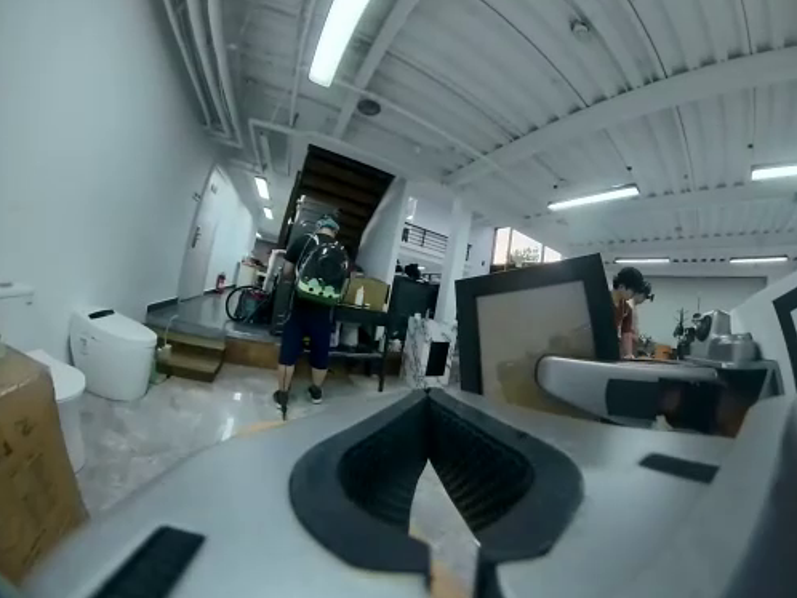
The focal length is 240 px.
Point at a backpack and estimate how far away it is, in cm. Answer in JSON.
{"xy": [324, 271], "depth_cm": 155.3}
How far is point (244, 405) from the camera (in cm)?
140.5
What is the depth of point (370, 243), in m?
3.806
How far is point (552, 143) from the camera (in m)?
1.929
